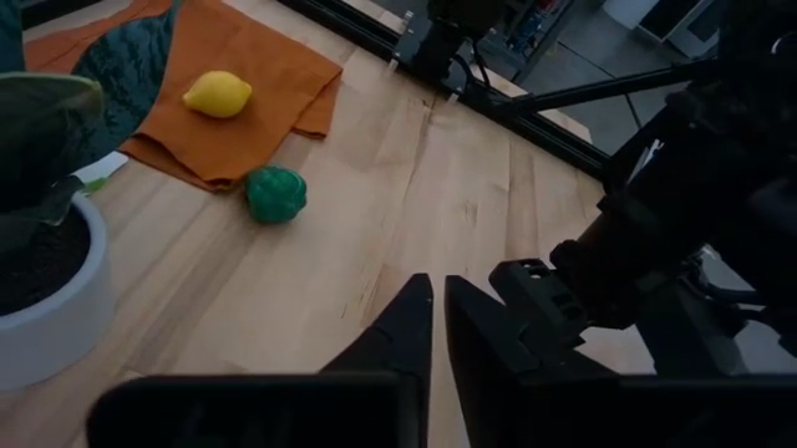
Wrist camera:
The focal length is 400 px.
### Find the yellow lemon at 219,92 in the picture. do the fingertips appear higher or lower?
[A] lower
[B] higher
[A]

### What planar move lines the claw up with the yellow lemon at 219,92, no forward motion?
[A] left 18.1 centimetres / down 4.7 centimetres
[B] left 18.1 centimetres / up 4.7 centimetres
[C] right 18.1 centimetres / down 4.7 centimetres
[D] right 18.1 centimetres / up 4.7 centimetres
[B]

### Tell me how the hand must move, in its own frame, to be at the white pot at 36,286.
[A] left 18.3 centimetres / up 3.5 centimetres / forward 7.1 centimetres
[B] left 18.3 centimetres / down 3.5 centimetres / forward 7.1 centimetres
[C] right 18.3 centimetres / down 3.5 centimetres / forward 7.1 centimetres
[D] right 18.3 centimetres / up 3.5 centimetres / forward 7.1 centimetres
[B]

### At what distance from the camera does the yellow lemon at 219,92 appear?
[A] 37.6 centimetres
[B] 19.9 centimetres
[A]

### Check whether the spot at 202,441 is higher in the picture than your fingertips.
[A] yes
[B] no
[B]

